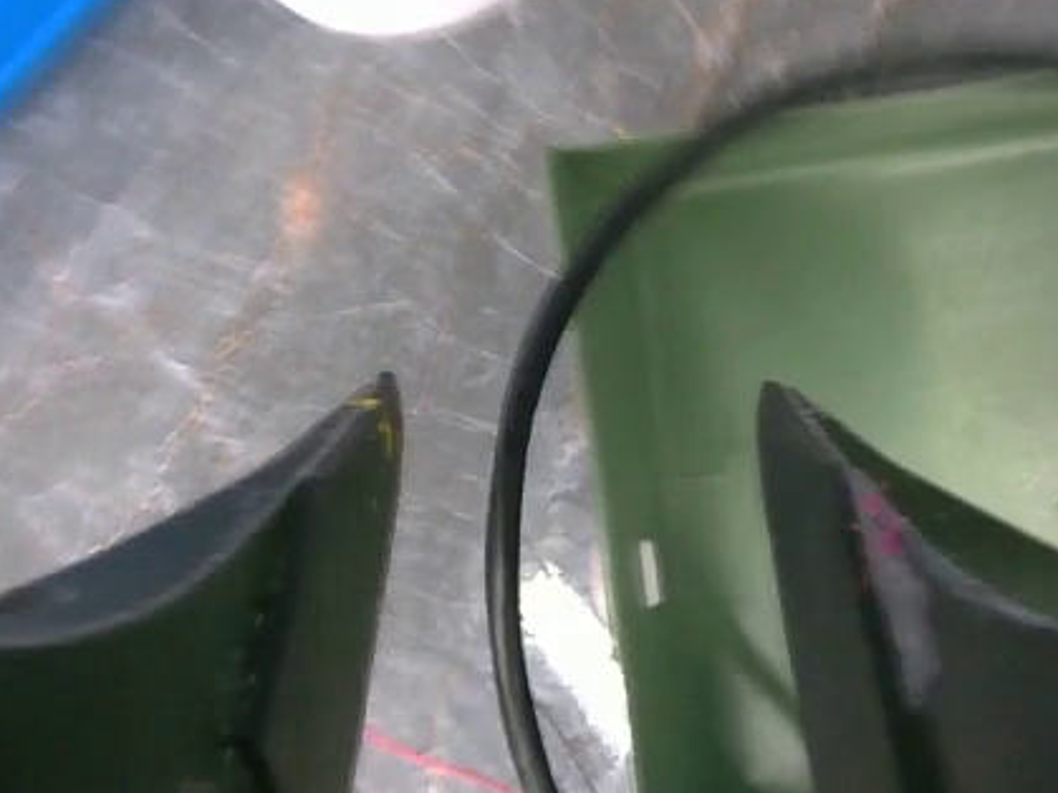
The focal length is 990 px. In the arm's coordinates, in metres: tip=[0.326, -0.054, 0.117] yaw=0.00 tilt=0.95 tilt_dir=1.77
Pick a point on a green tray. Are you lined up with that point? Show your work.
Green tray: pixel (1006, 319)
Spot straight below the gripper: (694, 378)
Gap right in the image ~ 0.074 m
Gap up in the image ~ 0.014 m
Image right, in the arm's axes = (cos(yaw), sin(yaw)) = (cos(0.00), sin(0.00)) = (1.000, 0.000)
Image up, in the arm's axes = (-sin(yaw), cos(yaw)) = (0.000, 1.000)
Move = gap right * image right + gap up * image up = 0.074 * (1.000, 0.000) + 0.014 * (0.000, 1.000) = (0.074, 0.014) m
Target = tip + move = (0.326, -0.054) + (0.074, 0.014) = (0.400, -0.040) m
Distance to move = sqrt(0.074**2 + 0.014**2) = 0.075 m
Lined up (within 0.02 m)? 0.075 >= 0.02, so no
